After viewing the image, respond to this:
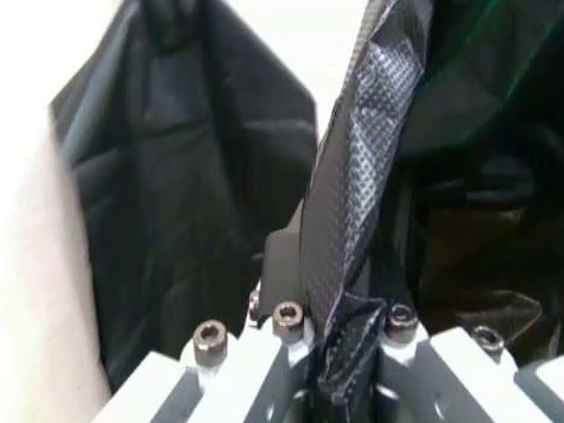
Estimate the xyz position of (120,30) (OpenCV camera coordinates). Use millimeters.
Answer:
(-137, -115, 328)

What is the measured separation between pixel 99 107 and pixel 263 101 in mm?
166

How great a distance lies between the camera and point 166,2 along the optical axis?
14.58 inches

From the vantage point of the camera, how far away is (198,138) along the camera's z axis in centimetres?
41.3

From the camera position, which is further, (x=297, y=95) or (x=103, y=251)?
(x=297, y=95)

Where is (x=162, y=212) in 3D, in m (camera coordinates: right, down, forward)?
(-0.121, 0.001, 0.388)

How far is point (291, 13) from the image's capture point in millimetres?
505

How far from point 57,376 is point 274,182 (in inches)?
9.93

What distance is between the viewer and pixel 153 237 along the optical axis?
15.01 inches

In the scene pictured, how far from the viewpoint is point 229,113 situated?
16.24 inches

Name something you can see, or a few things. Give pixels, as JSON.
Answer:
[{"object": "black bag", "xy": [356, 238]}]

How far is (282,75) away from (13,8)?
24.0cm

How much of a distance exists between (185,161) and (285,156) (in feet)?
0.35

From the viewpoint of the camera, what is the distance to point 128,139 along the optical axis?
0.34 metres

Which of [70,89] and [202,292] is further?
[202,292]

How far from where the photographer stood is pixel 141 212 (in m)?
0.36

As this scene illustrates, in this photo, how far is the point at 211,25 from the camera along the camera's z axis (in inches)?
15.54
